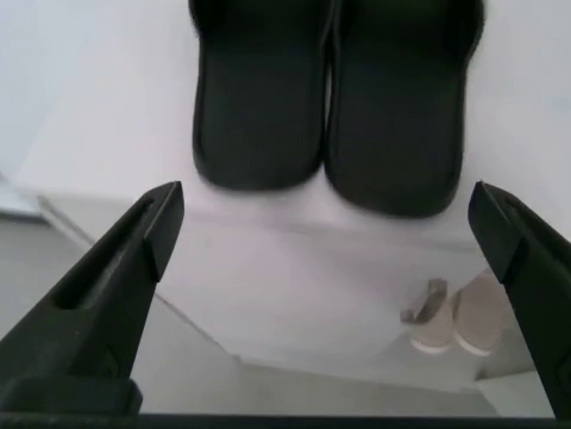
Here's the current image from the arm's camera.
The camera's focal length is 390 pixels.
The straight-line distance between the spot at column 198, row 198 and the black slippers near column 328, row 101 is 4.6 inches.
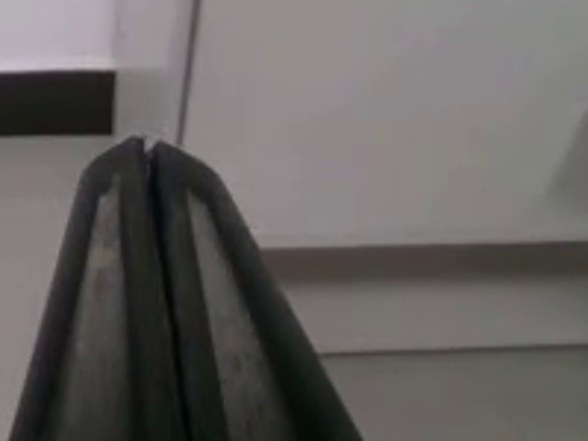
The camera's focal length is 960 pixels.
The straight-line distance between the spot at column 307, row 242 and the spot at column 295, row 201 is 1.6 inches.
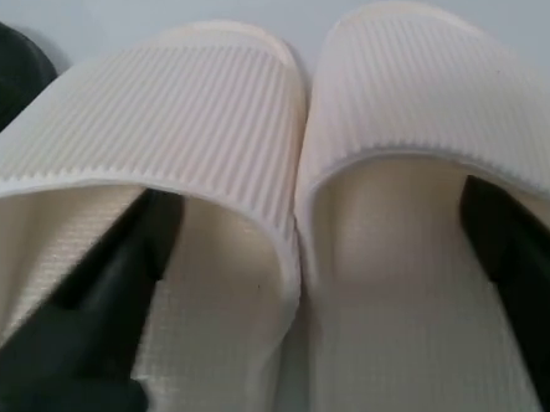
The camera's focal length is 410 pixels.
The straight-line distance between the spot at column 26, row 86 and the spot at column 541, row 61 is 9.0 inches.
